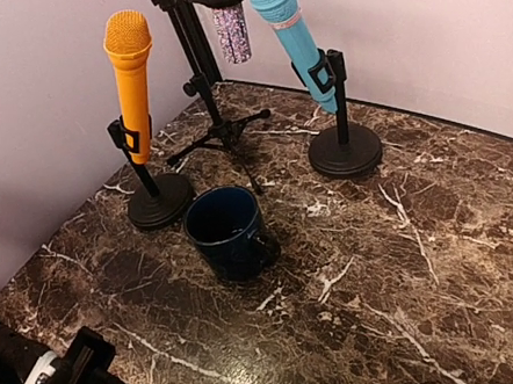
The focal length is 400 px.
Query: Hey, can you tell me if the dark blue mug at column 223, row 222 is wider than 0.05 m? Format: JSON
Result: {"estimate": true}
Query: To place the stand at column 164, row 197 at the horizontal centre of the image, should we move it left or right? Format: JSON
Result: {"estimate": "right"}
